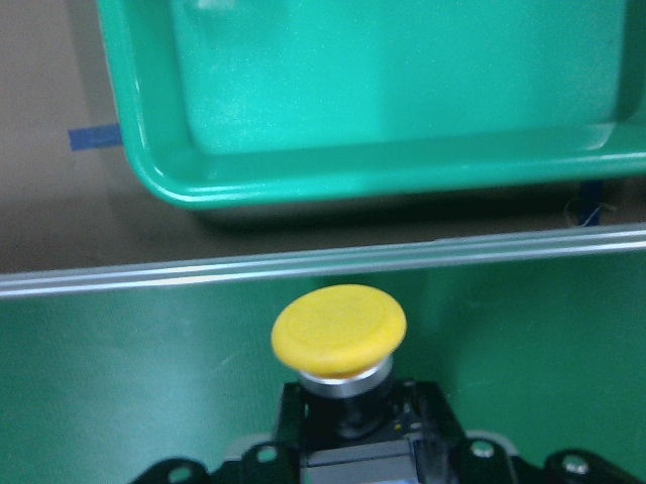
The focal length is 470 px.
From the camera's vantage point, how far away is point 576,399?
0.201m

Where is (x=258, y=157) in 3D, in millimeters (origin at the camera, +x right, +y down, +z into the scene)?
(-34, -43, 241)

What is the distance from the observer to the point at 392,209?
0.812 feet

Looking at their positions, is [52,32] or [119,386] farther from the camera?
[52,32]

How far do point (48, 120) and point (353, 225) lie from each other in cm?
16.6

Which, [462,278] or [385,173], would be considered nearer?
[462,278]

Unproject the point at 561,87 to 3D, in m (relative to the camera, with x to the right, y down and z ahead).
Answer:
(0.118, -0.077, 0.234)

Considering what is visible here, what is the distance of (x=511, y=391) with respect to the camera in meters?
0.200

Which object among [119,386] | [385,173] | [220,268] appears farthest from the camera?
[385,173]

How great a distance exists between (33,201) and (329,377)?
20.4 cm

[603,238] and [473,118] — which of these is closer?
[603,238]

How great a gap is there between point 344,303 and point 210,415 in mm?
91

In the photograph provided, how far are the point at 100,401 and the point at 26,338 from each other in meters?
0.040

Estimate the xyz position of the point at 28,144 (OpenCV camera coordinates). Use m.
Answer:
(-0.154, -0.051, 0.243)

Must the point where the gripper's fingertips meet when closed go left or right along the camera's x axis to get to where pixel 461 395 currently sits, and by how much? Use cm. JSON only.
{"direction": "right", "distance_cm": 4.7}

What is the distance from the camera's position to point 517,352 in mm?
196

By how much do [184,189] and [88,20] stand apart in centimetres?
9.6

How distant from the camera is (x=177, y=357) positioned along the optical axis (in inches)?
7.53

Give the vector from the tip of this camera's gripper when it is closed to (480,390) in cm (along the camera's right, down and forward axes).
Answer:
(5.5, 0.6, 4.0)

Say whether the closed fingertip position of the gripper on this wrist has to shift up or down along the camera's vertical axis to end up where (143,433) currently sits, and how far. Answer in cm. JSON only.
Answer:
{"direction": "down", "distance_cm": 2.5}

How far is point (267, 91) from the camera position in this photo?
23.5 centimetres

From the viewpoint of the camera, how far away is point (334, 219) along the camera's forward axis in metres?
0.249

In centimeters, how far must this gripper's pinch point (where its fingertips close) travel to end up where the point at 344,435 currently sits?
3.5

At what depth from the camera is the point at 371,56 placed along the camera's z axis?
231 millimetres

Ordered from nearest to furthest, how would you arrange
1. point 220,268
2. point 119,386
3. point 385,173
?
point 220,268 → point 119,386 → point 385,173

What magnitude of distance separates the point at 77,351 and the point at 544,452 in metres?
0.204

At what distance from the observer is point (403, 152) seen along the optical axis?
235 mm
